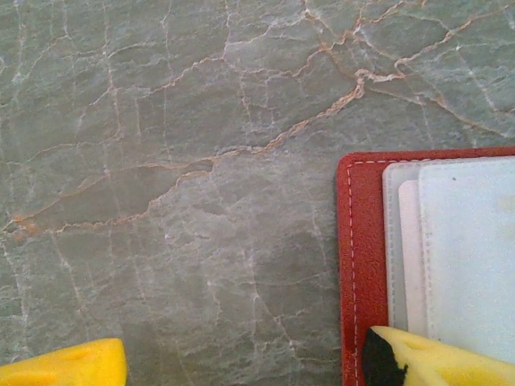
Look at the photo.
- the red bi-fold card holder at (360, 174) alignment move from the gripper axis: 3.4 centimetres to the right, then 3.8 centimetres up.
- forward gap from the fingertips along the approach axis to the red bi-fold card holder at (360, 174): 3.1 centimetres.
